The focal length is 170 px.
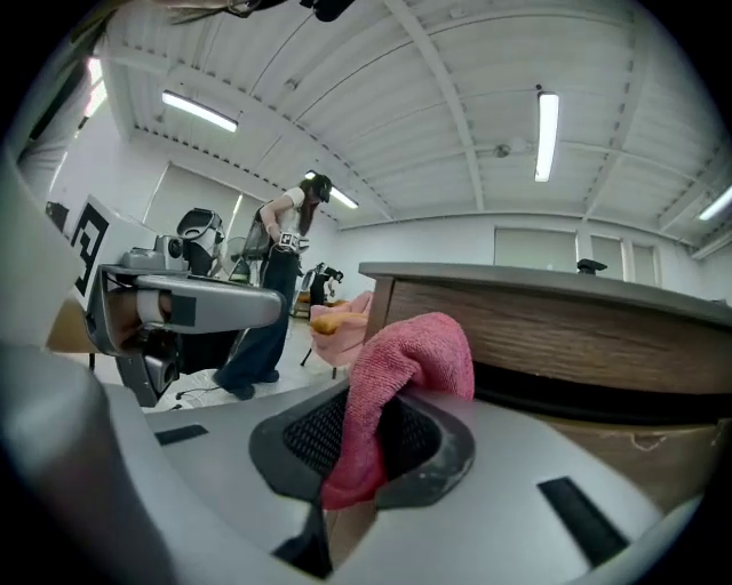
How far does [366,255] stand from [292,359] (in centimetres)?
308.9

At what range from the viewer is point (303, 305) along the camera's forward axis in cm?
411.4

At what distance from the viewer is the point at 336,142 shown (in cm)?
197.1

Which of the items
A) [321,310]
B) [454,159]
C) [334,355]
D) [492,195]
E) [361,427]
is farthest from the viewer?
[492,195]

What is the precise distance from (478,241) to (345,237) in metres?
3.323

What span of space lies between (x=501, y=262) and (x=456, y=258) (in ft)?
2.576

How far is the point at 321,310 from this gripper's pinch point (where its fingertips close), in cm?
145.4

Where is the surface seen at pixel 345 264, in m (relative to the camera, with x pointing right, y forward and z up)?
(-0.575, 4.507, 0.789)

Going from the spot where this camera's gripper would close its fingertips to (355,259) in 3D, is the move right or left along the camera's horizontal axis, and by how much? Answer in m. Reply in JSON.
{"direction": "left", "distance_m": 0.314}

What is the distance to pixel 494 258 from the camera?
2554 millimetres

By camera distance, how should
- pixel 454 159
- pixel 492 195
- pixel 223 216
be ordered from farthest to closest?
1. pixel 223 216
2. pixel 492 195
3. pixel 454 159

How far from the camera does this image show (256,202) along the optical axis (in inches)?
128.00

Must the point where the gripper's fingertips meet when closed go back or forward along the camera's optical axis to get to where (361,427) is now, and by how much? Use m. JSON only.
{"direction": "back", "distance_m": 0.032}

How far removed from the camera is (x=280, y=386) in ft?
3.575

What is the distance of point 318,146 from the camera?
6.607 ft

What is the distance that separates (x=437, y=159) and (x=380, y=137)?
0.844 meters

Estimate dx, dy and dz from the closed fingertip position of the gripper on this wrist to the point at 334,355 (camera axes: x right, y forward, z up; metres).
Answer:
(-0.228, 1.069, -0.386)

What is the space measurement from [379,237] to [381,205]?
83.6cm

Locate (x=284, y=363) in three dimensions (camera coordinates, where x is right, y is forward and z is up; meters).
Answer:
(-0.782, 1.465, -0.654)

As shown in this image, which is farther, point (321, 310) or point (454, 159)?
point (454, 159)

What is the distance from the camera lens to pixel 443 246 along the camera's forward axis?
10.169ft

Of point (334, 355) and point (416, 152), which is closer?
point (334, 355)

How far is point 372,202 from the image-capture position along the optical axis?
3163 millimetres

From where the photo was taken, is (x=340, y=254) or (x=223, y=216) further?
(x=340, y=254)

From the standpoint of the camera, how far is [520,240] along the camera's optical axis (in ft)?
7.579

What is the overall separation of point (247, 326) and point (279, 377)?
1428 mm

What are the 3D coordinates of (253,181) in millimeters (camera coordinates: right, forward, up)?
(-2455, 2918, 2436)
